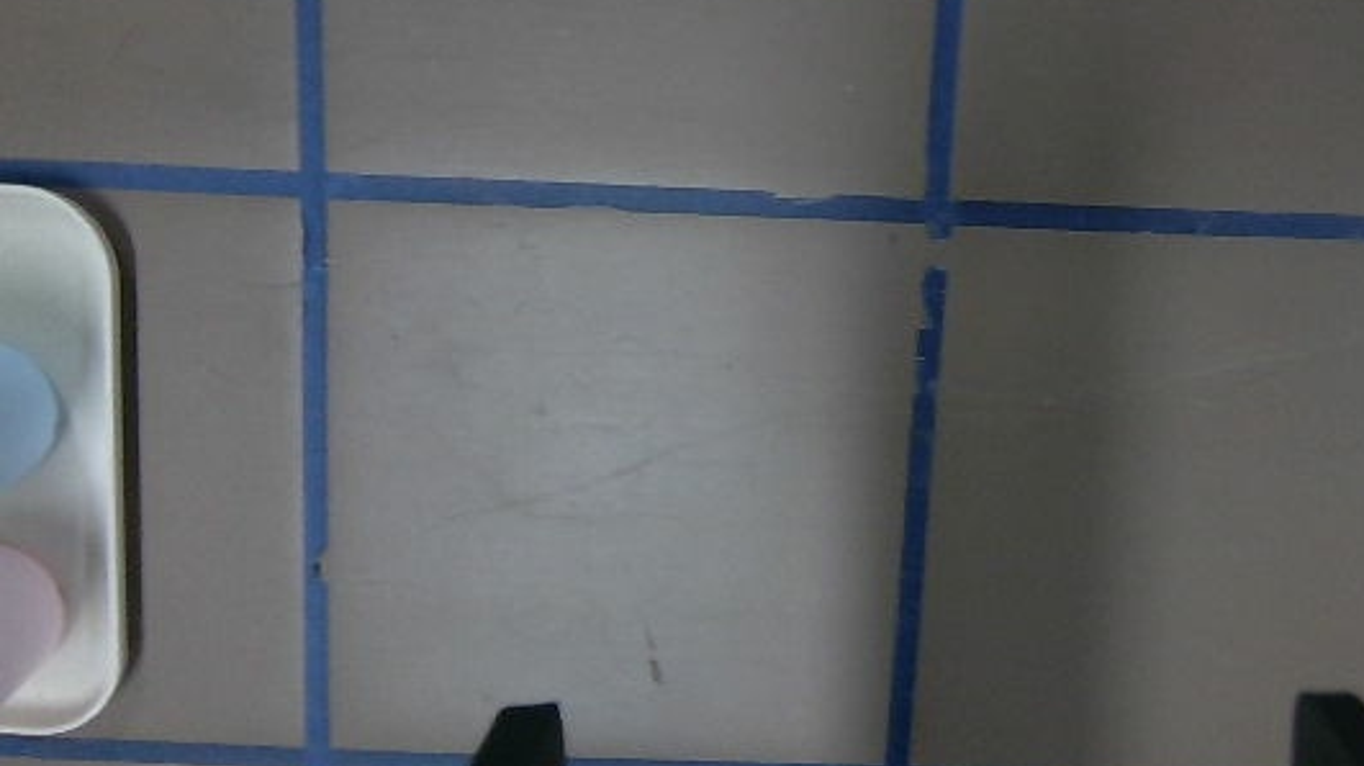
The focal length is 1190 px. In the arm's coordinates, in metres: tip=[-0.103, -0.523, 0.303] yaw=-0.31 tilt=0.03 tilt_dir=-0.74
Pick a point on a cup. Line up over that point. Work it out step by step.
Cup: at (32, 412)
Spot straight below the gripper: (848, 342)
Gap right in the image ≈ -0.316 m
Gap up in the image ≈ -0.018 m
Image right, in the arm's axes = (cos(yaw), sin(yaw)) = (cos(-0.31), sin(-0.31)) = (0.952, -0.305)
Image up, in the arm's axes = (-sin(yaw), cos(yaw)) = (0.305, 0.952)
Move = gap right × image right + gap up × image up = -0.316 × (0.952, -0.305) + (-0.018) × (0.305, 0.952) = (-0.306, 0.079) m
Goal = tip + move = (-0.103, -0.523) + (-0.306, 0.079) = (-0.409, -0.444) m
Distance to move = √((-0.306)² + 0.079²) = 0.316 m
Lined up before the move (within 0.02 m)? 0.316 ≥ 0.02, so no
